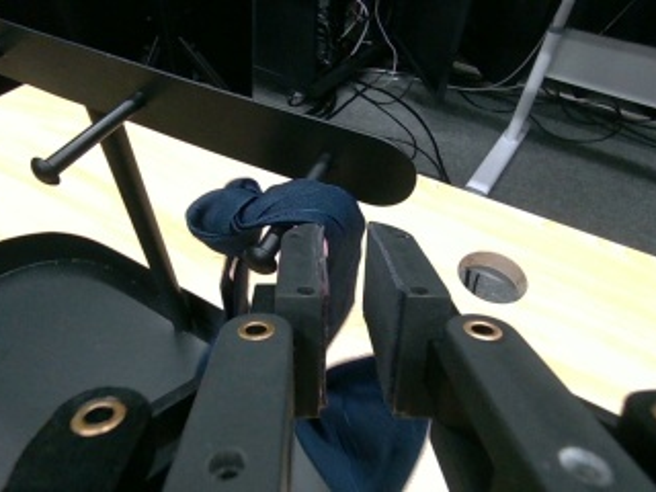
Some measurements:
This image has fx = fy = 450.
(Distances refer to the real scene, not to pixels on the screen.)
The distance from pixel (529, 230) to pixel (132, 288) is 0.31 m.
In this image, the depth of pixel (529, 230) is roughly 0.37 m.
The depth of pixel (484, 185) is 1.36 m.
Looking through the camera, pixel (423, 113) is about 1.66 m away.
Of pixel (509, 167) and pixel (478, 339), the lower depth value goes to pixel (478, 339).
Comparing how far pixel (132, 288) and pixel (523, 154) are from the camera, the farther is pixel (523, 154).
Pixel (423, 113) and pixel (478, 339) are 1.71 m apart.
